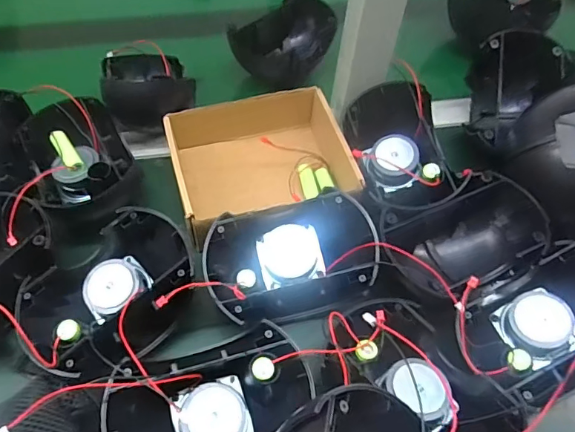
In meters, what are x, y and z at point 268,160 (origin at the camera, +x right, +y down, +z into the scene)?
(-0.021, -0.060, 0.509)

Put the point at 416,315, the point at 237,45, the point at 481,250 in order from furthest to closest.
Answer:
the point at 237,45 > the point at 481,250 > the point at 416,315

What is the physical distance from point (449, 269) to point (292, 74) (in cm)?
28.9

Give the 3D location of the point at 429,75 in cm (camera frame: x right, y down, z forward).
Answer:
(22.5, -22.3, 76.1)

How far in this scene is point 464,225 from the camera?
1.486ft

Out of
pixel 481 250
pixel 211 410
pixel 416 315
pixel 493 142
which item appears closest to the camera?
pixel 211 410

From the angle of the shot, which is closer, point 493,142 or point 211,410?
point 211,410

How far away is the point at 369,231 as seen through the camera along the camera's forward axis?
371mm

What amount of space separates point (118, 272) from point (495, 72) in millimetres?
425

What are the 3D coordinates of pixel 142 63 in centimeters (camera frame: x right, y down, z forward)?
(-16.3, -17.1, 52.1)

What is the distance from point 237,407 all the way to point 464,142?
14.08 inches

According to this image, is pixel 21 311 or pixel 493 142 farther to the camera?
pixel 493 142

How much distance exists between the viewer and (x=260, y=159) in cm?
51.0

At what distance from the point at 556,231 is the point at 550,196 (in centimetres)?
3.1

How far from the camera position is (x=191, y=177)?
0.487 m

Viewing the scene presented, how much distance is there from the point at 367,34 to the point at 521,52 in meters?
0.227

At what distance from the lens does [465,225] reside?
1.481ft

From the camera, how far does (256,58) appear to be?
555 mm

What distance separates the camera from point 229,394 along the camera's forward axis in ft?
1.043

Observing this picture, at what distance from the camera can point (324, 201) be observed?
38.1 centimetres

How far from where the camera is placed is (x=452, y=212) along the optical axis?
1.351 ft

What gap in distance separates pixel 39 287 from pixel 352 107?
0.318m

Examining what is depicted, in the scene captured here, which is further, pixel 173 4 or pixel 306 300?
pixel 173 4
